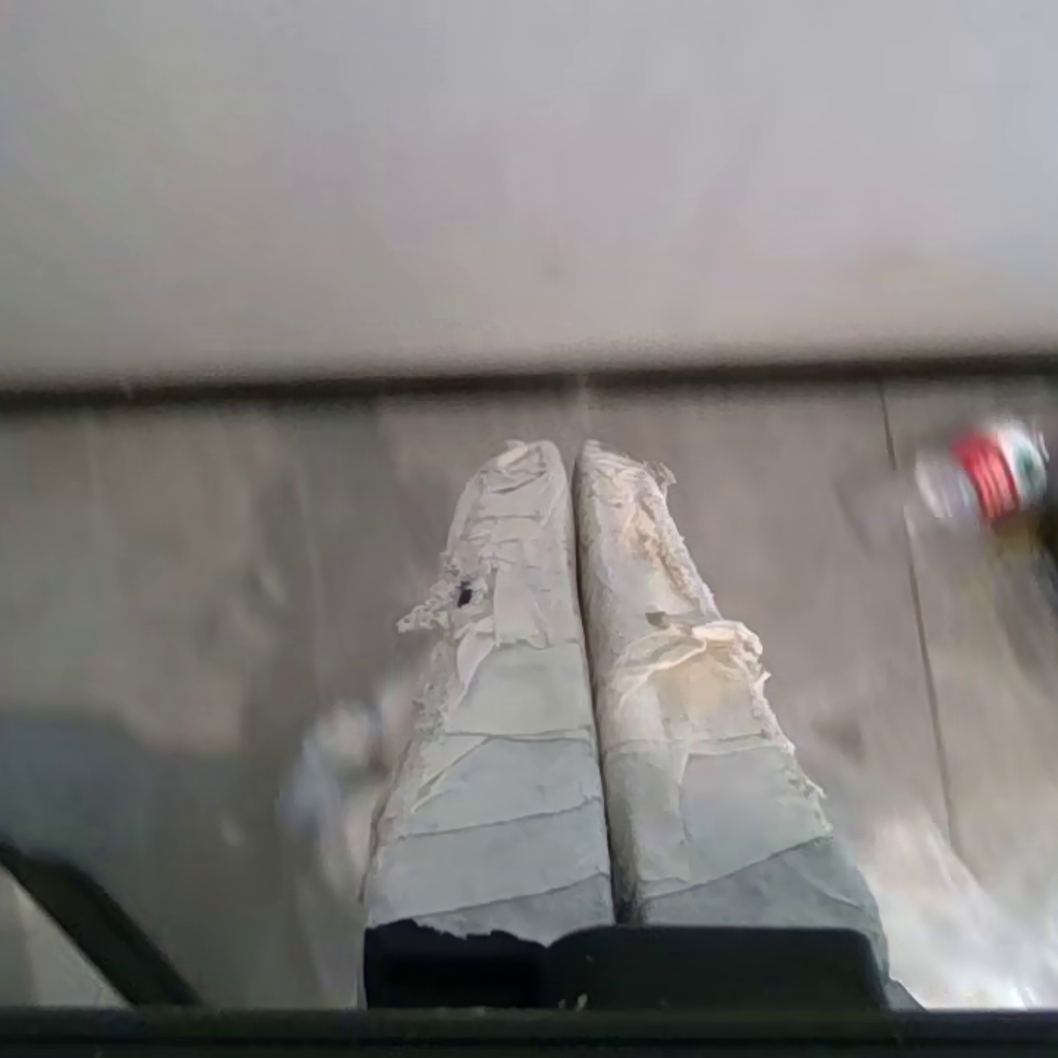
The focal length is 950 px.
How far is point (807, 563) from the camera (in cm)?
70.0
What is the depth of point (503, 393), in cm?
74.1
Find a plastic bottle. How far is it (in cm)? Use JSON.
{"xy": [973, 482], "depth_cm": 65.6}
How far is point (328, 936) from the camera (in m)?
0.623
